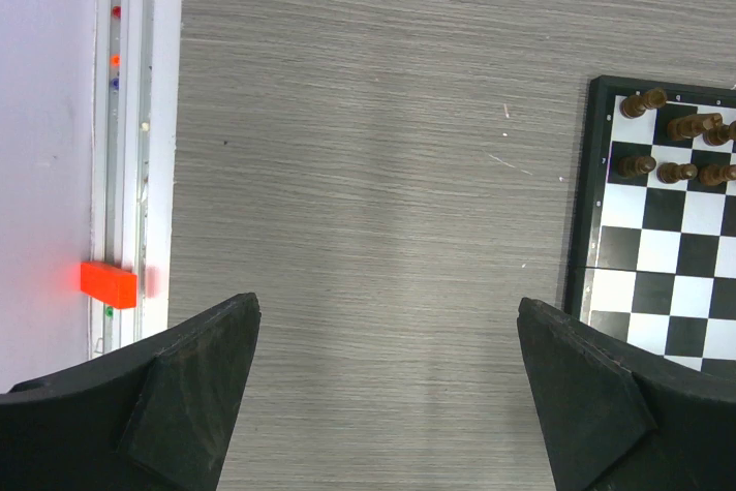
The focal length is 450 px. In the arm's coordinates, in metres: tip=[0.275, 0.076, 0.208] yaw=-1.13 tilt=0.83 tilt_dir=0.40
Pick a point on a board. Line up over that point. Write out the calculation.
Board: at (700, 261)
Where the gripper would land: (377, 262)
Gap right in the picture ≈ 0.247 m
Gap up in the picture ≈ 0.002 m
Picture right, in the arm's axes = (cos(yaw), sin(yaw)) = (cos(-1.13), sin(-1.13)) = (0.427, -0.904)
Picture up, in the arm's axes = (-sin(yaw), cos(yaw)) = (0.904, 0.427)
Move = gap right * picture right + gap up * picture up = 0.247 * (0.427, -0.904) + 0.002 * (0.904, 0.427) = (0.107, -0.222) m
New position = tip + move = (0.275, 0.076) + (0.107, -0.222) = (0.382, -0.146) m
Distance to move = sqrt(0.107^2 + (-0.222)^2) = 0.246 m
Lined up already (within 0.02 m)? 0.246 >= 0.02, so no
